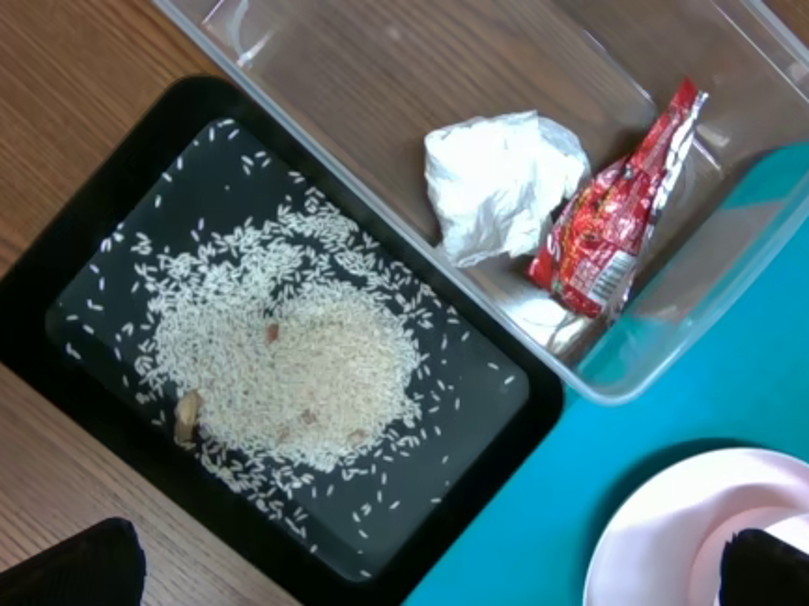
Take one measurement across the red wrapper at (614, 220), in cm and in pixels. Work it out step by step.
True span ≈ 13.4 cm
Opposite edges: (565, 305), (693, 85)
Apparent span = sqrt((693 - 565)^2 + (305 - 85)^2) = 255 px
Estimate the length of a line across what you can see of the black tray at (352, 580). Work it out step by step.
True span ≈ 27.6 cm
Opposite edges: (80, 191), (464, 525)
Apparent span = sqrt((464 - 80)^2 + (525 - 191)^2) = 509 px
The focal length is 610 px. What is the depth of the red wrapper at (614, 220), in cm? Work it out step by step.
Depth = focal length * true span / apparent span = 610 * 13.4 / 255 = 32.1 cm
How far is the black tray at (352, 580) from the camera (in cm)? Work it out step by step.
Depth = focal length * true span / apparent span = 610 * 27.6 / 509 = 33.1 cm
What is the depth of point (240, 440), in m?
0.356
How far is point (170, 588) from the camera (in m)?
0.361
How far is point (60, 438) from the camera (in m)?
0.353
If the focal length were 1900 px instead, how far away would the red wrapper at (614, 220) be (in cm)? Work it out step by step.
Depth = focal length * true span / apparent span = 1900 * 13.4 / 255 = 99.8 cm
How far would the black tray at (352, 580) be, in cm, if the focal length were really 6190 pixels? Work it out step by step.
Depth = focal length * true span / apparent span = 6190 * 27.6 / 509 = 335.6 cm
